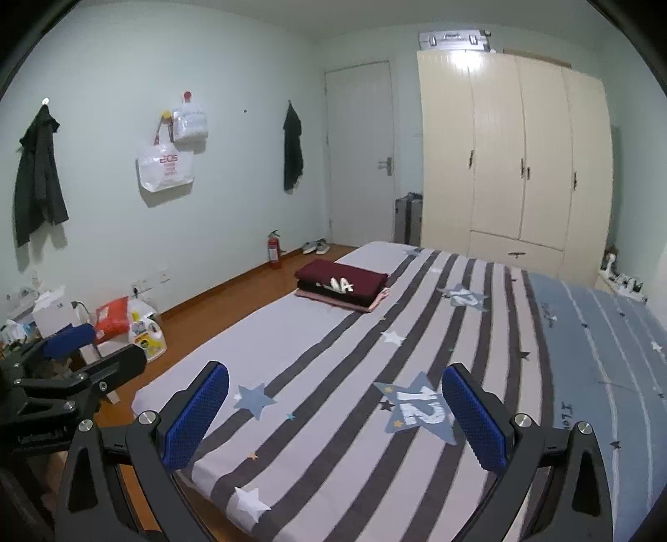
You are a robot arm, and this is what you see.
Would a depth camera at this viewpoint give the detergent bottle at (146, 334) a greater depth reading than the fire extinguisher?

no

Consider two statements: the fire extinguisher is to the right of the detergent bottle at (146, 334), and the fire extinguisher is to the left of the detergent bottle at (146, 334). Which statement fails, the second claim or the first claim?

the second claim

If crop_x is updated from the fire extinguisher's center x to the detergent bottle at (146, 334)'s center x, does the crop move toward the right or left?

left

